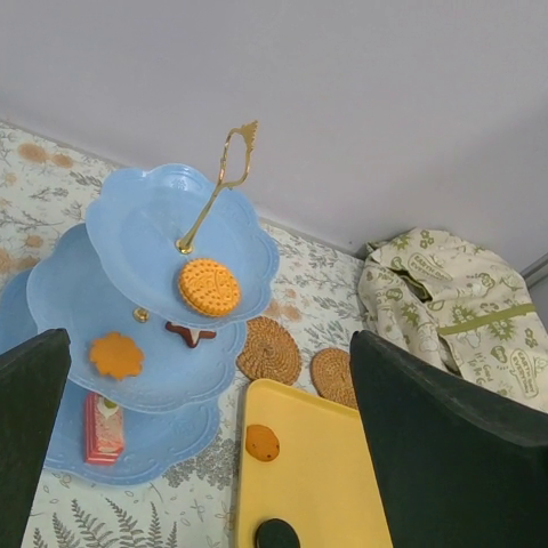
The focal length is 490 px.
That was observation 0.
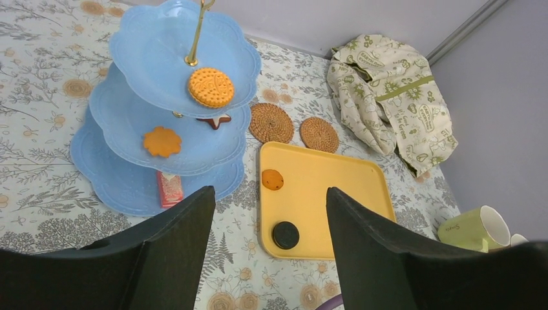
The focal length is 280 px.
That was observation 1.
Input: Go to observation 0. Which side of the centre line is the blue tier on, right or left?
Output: left
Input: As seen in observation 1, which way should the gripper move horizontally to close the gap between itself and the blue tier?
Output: left
